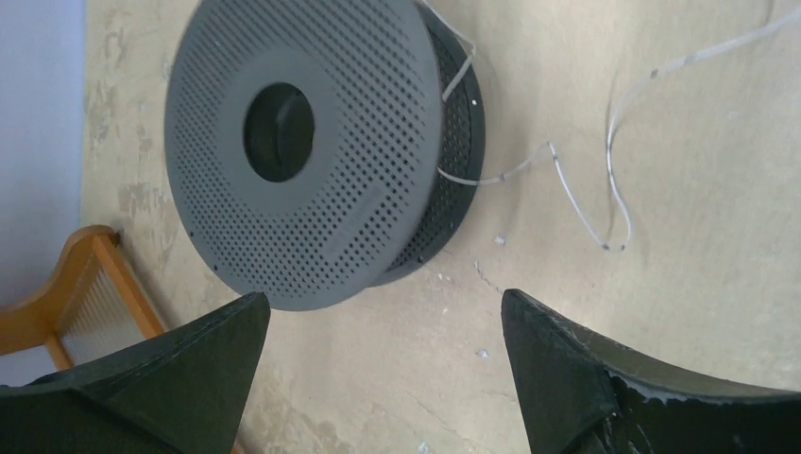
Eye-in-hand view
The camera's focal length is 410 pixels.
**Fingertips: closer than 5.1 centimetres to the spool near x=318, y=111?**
no

